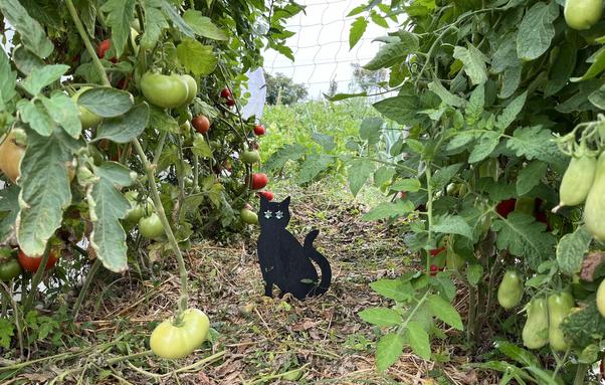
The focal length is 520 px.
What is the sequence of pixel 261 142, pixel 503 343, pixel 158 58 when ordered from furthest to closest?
pixel 261 142 > pixel 503 343 > pixel 158 58

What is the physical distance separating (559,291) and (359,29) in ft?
2.32

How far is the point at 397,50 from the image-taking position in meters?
0.97

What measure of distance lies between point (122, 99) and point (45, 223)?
0.56 feet

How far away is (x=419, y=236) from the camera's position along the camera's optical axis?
905 mm

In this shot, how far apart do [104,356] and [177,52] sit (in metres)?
0.72

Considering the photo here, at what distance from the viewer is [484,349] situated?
4.02 feet

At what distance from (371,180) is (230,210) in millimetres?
1566

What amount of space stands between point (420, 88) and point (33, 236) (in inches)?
33.1

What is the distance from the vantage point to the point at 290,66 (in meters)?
3.71

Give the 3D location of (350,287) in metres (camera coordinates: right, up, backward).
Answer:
(0.15, -0.31, -1.68)

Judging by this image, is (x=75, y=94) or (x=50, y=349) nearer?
(x=75, y=94)

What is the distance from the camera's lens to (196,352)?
129 cm

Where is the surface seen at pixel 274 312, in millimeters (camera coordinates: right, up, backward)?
(-80, -345, -1504)

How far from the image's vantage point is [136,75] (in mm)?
816

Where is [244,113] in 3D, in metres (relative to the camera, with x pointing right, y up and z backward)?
(-0.38, 0.52, -3.44)

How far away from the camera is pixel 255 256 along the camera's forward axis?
1974 millimetres

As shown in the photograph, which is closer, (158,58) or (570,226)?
(158,58)

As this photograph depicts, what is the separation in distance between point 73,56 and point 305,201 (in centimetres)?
177

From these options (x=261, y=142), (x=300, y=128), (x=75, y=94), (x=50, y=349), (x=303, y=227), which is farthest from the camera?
(x=300, y=128)

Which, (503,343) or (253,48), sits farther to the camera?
(253,48)

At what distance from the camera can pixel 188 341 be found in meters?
0.82

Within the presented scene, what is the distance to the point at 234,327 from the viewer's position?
1.41 metres
